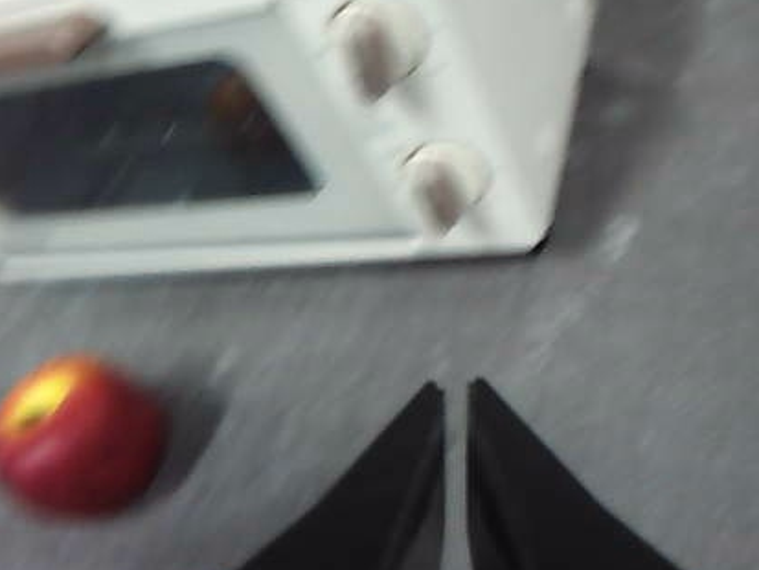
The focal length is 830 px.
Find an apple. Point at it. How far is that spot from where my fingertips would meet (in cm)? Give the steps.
Where the fingertips would meet: pixel (458, 406), depth: about 12.3 cm
Apple: pixel (76, 436), depth: about 35.8 cm
Ahead = object depth - fingertip depth = 35.8 - 12.3 = 23.5 cm
Right of the fingertips: about -16.2 cm
Down from the fingertips: about 6.9 cm
Distance = sqrt(ahead^2 + right^2 + down^2) = sqrt(23.5^2 + (-16.2)^2 + 6.9^2) = 29.4 cm
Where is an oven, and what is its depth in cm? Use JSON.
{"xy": [245, 120], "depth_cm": 37.7}
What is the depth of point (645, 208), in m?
0.424
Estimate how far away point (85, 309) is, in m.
0.519
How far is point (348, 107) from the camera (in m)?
0.350
